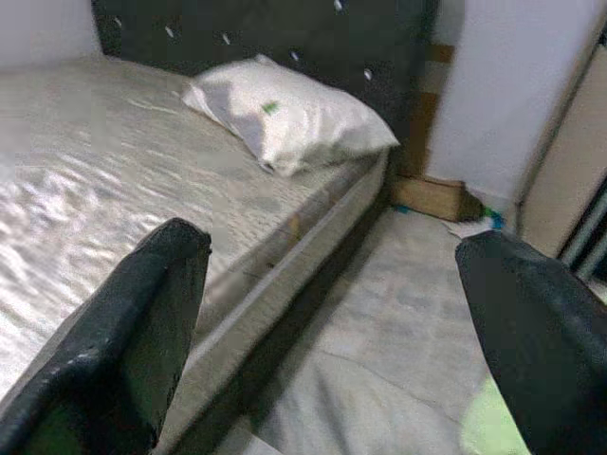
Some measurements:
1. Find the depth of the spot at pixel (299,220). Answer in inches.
31.7 in
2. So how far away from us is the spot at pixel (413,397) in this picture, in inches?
35.4 in
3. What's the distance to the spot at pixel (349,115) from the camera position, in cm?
96.5 cm
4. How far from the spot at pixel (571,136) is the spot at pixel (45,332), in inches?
49.1 in
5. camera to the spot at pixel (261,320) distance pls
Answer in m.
0.750 m
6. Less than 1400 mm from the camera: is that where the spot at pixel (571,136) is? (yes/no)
yes
